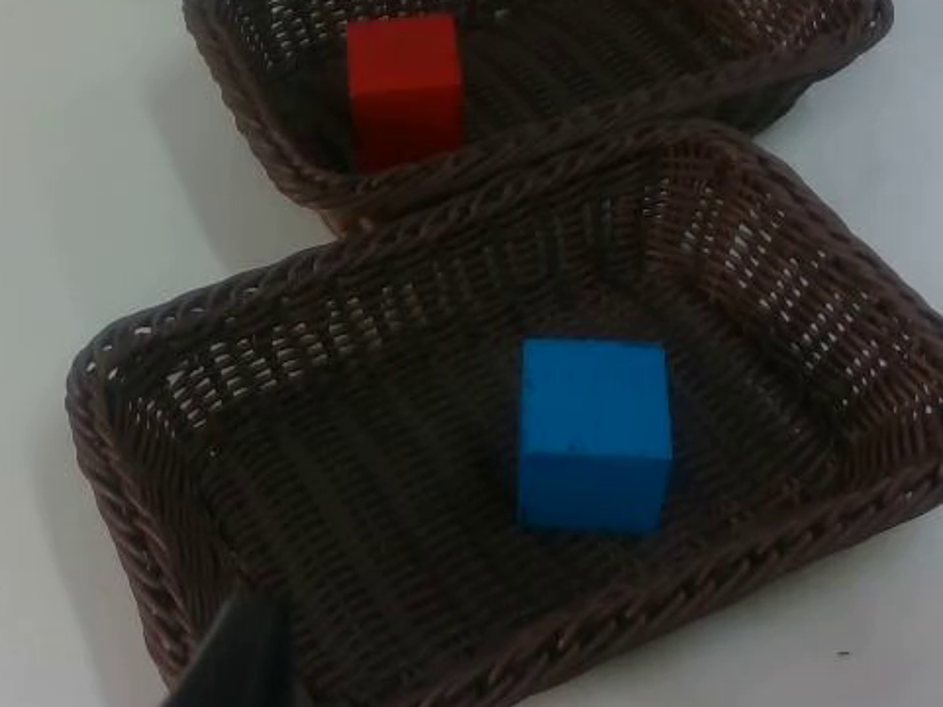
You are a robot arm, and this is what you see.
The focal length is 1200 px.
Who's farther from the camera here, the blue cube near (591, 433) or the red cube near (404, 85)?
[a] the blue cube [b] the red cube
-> [b]
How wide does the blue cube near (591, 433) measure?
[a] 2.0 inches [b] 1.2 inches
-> [a]
